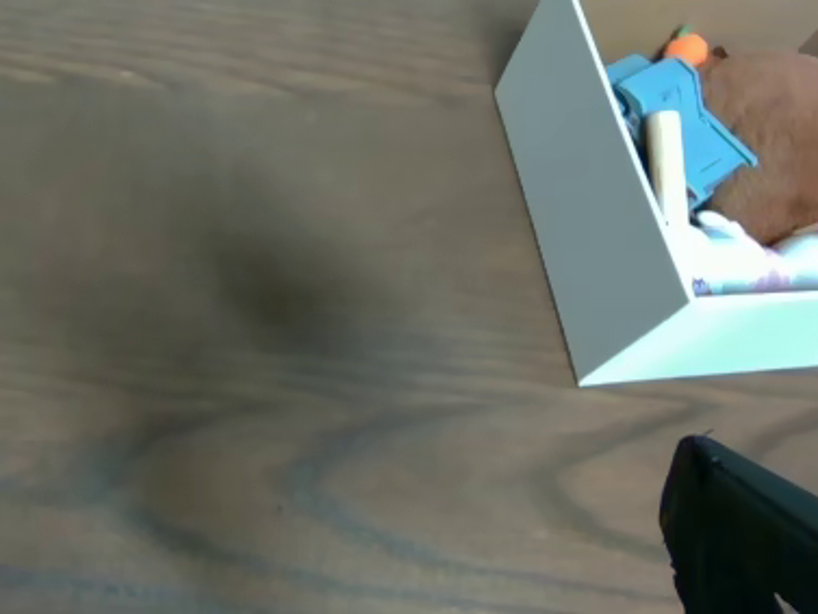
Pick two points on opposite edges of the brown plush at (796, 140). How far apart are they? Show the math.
Physical size ≈ 8.7 cm
Edge pixels: (791, 52), (802, 225)
Size in pixels = √((802 - 791)² + (225 - 52)²) = 173 px
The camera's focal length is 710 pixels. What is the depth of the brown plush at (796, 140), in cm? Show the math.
Distance = focal length × physical size / size in pixels = 710 × 8.7 / 173 = 35.7 cm
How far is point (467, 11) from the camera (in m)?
0.468
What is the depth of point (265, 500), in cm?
30.5
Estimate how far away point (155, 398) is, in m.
0.320
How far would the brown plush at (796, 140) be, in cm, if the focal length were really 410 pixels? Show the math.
Distance = focal length × physical size / size in pixels = 410 × 8.7 / 173 = 20.6 cm
